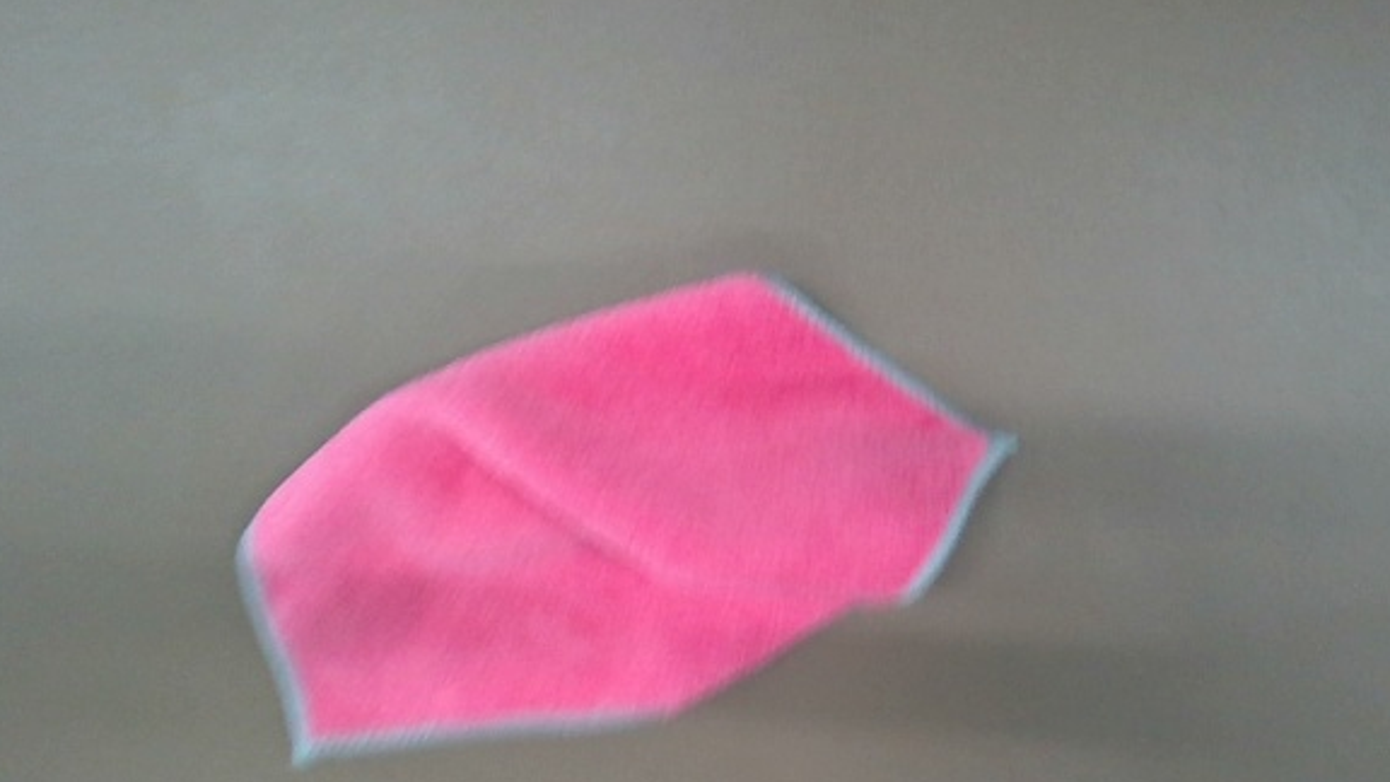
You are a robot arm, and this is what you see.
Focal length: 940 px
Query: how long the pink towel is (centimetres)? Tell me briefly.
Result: Around 25.8 centimeters long.
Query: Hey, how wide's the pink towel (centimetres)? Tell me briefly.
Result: Around 14.1 centimeters, I'd say.
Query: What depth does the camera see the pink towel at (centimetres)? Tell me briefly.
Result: Approximately 30.6 centimeters.
